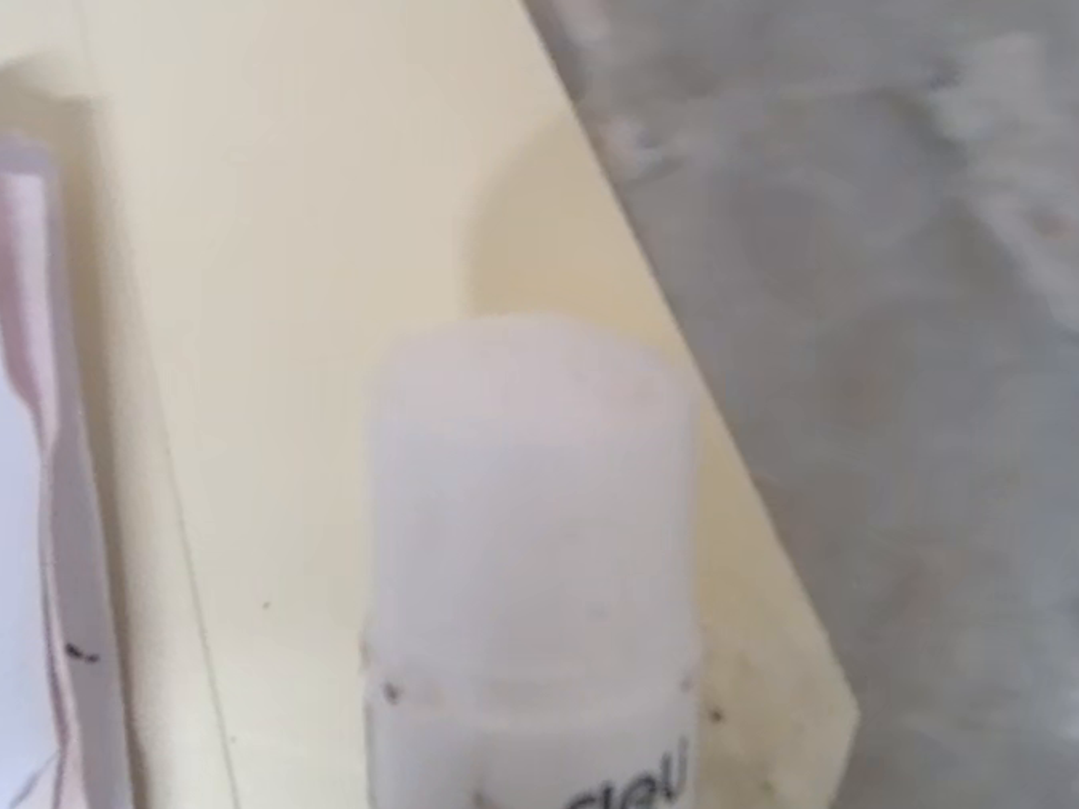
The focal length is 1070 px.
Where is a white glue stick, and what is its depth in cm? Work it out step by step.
Location: (529, 677)
Edge pixels: (368, 790), (696, 790)
Apparent size = 696 - 368 = 328 px
True size ≈ 2.3 cm
Depth = focal length · true size / apparent size = 1070 · 2.3 / 328 = 7.5 cm
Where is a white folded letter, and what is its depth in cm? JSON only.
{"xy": [5, 544], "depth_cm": 10.3}
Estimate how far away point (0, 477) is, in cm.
10.1
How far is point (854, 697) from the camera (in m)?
0.092
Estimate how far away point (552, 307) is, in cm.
8.9
